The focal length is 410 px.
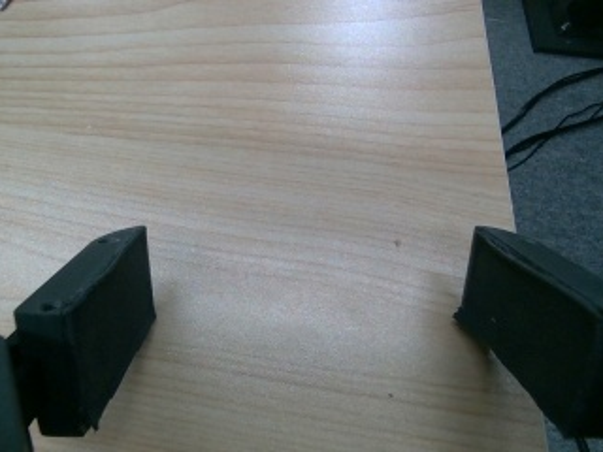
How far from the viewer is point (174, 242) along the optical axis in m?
0.111

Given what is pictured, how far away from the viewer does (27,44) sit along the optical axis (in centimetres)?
14.5

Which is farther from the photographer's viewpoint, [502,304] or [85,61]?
[85,61]

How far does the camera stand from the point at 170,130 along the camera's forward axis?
12.9cm

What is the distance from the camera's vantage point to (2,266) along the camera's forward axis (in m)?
0.104

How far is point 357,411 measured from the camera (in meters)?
0.094

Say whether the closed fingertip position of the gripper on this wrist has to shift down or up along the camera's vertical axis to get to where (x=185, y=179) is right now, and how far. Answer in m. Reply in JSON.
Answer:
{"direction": "up", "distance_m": 0.022}

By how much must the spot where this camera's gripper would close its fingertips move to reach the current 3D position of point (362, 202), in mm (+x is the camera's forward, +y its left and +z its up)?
(8, -16, 15)

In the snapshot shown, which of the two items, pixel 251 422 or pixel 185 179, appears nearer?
pixel 251 422

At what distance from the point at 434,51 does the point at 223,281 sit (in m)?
0.115

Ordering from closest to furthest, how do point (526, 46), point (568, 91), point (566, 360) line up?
point (566, 360) → point (568, 91) → point (526, 46)

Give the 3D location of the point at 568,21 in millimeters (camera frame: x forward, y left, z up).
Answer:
(1198, -747, 575)

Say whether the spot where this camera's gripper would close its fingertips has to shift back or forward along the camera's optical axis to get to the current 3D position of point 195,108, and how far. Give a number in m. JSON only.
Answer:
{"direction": "forward", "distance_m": 0.022}

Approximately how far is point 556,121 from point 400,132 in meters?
1.116

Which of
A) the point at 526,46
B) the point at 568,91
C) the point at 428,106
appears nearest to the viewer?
the point at 428,106

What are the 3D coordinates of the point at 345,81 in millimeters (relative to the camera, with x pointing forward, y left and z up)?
(144, -15, 50)

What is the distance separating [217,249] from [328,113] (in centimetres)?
6.0

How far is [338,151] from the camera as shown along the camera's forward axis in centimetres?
12.9

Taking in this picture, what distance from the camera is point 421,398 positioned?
0.096 m

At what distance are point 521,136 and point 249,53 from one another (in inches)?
40.98

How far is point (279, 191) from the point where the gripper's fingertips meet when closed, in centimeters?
2.2

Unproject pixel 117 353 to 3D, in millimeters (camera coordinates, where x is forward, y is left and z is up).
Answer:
(72, 34, -23)

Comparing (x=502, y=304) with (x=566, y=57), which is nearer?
(x=502, y=304)

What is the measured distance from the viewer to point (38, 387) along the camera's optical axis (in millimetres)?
60

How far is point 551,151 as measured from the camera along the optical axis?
1.003 meters

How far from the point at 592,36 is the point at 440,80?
136.1cm

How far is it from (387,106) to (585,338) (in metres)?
0.096
